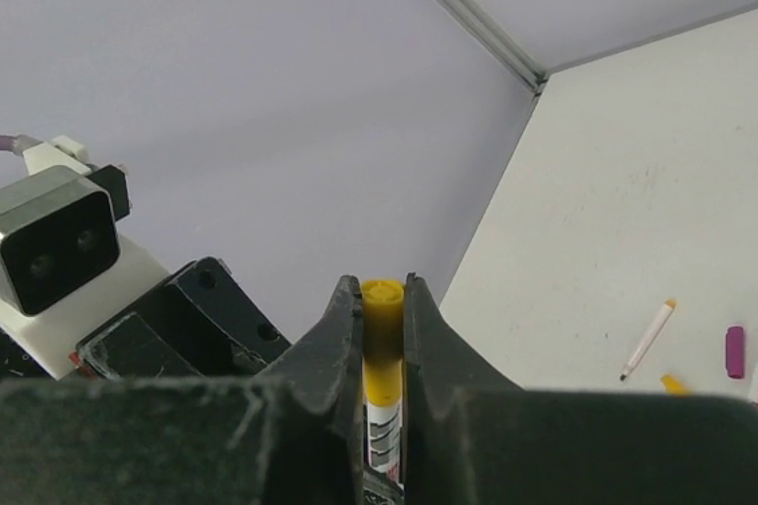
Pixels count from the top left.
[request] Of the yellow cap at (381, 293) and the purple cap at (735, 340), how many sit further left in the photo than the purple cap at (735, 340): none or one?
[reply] one
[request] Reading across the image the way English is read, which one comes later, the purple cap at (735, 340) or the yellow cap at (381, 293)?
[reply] the purple cap
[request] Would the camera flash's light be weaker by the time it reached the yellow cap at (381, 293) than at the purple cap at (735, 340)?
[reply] no
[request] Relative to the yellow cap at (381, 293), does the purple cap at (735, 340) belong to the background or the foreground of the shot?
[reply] the background
